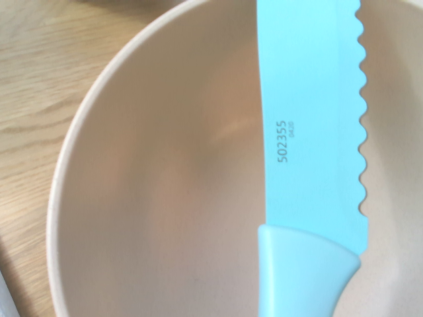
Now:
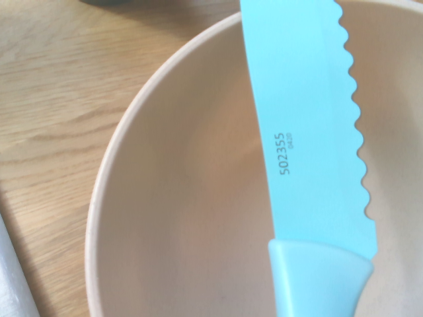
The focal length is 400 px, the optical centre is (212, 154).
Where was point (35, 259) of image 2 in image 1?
[10, 251]
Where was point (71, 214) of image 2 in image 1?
[43, 206]
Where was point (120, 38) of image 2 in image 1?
[86, 26]
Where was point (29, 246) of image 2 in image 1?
[3, 238]
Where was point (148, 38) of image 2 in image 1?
[114, 25]
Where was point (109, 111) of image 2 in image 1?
[78, 101]
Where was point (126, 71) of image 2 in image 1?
[94, 60]
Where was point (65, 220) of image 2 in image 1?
[37, 212]
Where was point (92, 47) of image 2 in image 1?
[59, 37]
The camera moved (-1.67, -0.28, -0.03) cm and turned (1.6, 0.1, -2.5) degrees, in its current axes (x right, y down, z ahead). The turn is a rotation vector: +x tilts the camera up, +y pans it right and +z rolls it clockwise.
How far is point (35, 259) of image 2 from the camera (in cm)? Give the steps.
Same point in image 1: (10, 251)
Lens distortion: small
With the camera's turn undone = (10, 251) rotated by (-1.6, -0.1, 2.5) degrees = (3, 254)
Shift in x = 3 - 35 = -32 px
Pixels from centre = 3 - 212 = -209 px
Depth = (focal length * move right - pixels from centre * move ahead) / shift = (400 * (-1.67) - (-209) * (-0.03)) / (-32) = (-668 - 6.27) / (-32) = -674.27 / (-32) = 21.1 cm
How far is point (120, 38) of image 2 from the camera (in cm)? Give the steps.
Same point in image 1: (86, 26)
Lens distortion: small
With the camera's turn undone = (86, 26) rotated by (-1.6, -0.1, 2.5) degrees = (92, 33)
Shift in x = 92 - 120 = -28 px
Pixels from centre = 92 - 212 = -120 px
Depth = (focal length * move right - pixels from centre * move ahead) / shift = (400 * (-1.67) - (-120) * (-0.03)) / (-28) = (-668 - 3.6) / (-28) = -671.6 / (-28) = 24.0 cm
